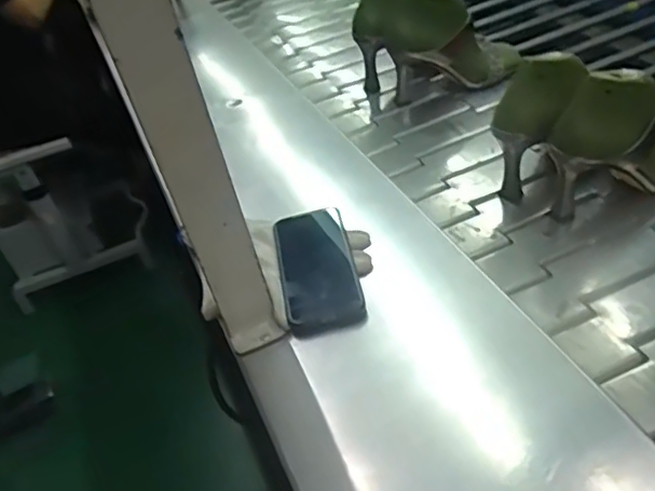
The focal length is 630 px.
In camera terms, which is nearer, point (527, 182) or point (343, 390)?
point (343, 390)

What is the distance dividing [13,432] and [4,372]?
0.158 metres

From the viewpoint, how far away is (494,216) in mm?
755

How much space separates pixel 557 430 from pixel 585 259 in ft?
0.851

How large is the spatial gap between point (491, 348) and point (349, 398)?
12.9 centimetres

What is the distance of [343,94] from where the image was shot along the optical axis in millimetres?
1042

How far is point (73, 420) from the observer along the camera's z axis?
63.13 inches

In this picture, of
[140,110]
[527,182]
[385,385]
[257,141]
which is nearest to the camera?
[140,110]

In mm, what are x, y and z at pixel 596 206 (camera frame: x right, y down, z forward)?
(314, -45, 744)

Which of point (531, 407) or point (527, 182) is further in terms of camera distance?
point (527, 182)

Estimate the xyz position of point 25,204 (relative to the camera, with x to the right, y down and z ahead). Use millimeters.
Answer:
(-858, -115, 1781)

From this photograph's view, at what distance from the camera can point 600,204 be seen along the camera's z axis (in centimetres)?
74.8

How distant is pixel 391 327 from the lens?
22.78 inches

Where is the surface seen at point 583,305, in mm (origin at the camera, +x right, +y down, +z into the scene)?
(254, 61, 626)

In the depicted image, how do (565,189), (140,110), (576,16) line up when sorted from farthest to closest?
(576,16), (565,189), (140,110)

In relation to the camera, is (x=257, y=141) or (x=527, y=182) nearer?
(x=527, y=182)

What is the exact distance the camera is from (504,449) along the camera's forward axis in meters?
0.463

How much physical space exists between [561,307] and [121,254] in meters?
1.573

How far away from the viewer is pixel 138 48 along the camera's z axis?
67.5cm

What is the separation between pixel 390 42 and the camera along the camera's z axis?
0.989 meters

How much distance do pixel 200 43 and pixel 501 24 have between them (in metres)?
0.630

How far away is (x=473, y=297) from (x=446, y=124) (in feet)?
1.356

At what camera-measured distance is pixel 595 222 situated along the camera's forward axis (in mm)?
718
